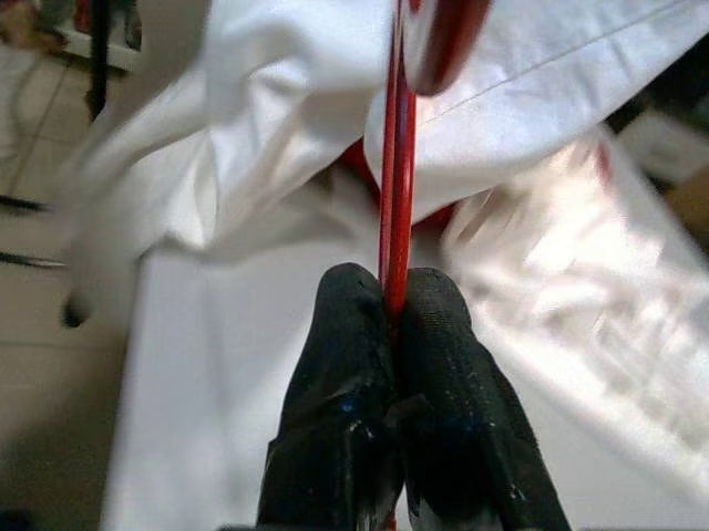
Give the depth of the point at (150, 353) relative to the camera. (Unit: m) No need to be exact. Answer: 0.20 metres
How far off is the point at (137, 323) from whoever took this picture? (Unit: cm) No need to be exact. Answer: 20 centimetres
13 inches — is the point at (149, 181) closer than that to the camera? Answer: Yes
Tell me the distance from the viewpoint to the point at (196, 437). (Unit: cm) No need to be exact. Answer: 18 centimetres
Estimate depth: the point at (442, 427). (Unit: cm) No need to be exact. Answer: 6 centimetres
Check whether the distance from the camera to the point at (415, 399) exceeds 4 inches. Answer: No
